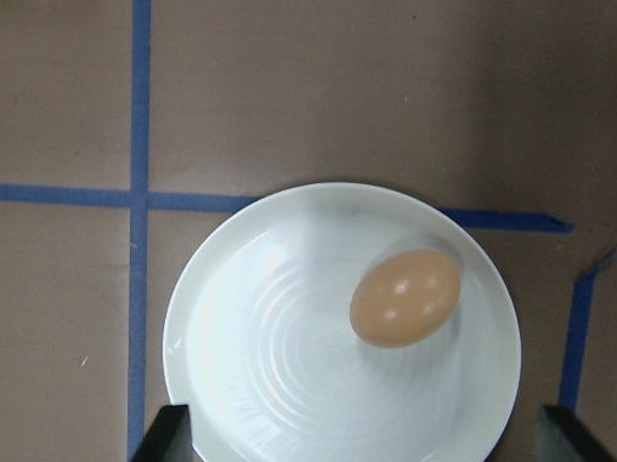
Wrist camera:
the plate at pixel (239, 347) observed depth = 11.9 inches
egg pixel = (406, 298)
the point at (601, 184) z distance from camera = 11.1 inches
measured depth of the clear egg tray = No clear egg tray in this image
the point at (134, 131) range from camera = 11.7 inches
